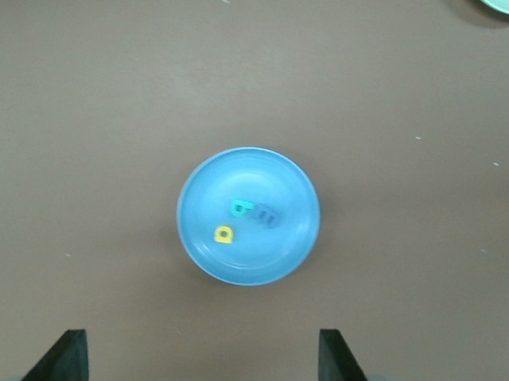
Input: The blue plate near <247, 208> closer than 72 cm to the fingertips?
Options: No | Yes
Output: Yes
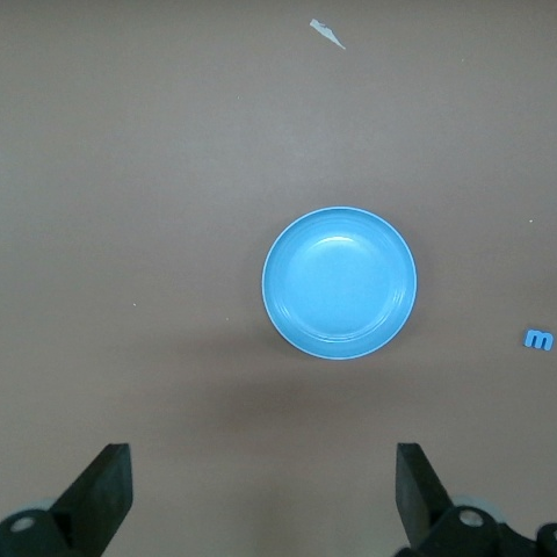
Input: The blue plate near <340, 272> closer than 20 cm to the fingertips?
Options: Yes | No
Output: No
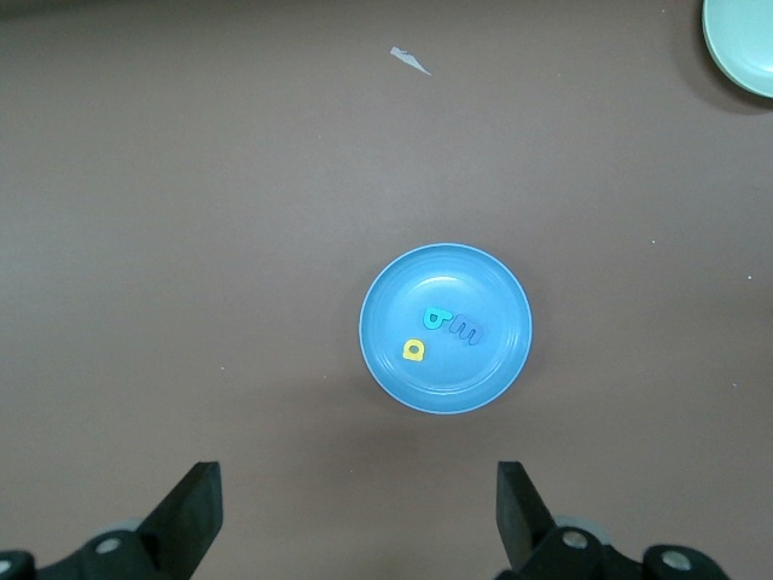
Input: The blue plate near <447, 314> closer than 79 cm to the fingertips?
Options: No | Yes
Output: Yes
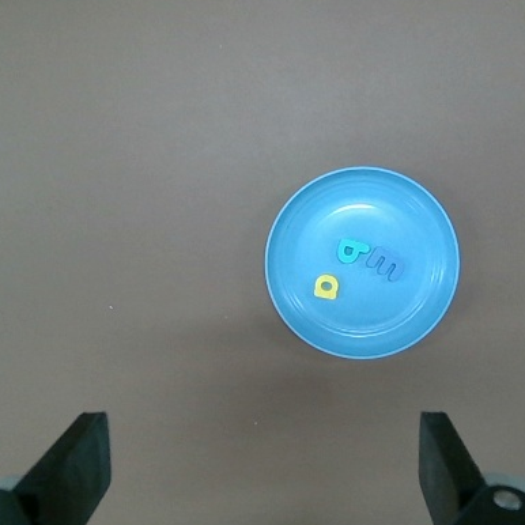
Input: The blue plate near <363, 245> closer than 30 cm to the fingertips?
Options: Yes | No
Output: No
